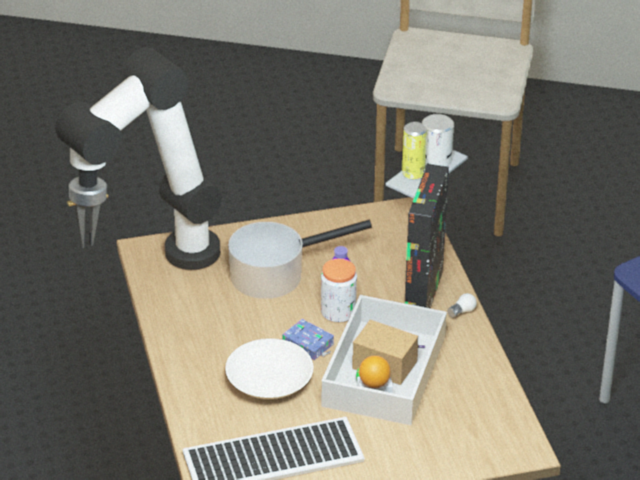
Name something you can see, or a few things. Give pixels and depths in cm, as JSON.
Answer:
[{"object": "pot", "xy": [274, 256], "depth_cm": 464.4}, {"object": "box", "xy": [387, 348], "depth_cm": 426.7}]

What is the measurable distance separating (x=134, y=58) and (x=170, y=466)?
142.4 cm

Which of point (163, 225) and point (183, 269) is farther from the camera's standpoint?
point (163, 225)

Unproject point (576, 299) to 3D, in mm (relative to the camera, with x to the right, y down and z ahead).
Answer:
(764, 177, 5853)

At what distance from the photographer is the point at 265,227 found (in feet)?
15.113

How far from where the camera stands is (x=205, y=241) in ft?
15.114

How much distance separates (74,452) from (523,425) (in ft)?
5.199

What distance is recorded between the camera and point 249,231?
4.601m

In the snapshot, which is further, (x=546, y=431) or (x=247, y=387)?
(x=546, y=431)

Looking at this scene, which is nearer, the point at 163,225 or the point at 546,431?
the point at 546,431

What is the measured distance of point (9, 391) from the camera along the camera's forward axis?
217.20 inches

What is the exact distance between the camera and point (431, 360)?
4297 millimetres

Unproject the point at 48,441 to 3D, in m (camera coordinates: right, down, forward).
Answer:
(-0.740, 0.549, 5.359)

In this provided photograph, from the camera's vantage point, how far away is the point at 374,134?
21.399 feet

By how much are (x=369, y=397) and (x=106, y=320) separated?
5.717ft

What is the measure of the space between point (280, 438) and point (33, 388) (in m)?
1.566

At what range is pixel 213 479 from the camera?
159.09 inches

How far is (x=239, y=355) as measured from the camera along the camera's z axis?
4327mm
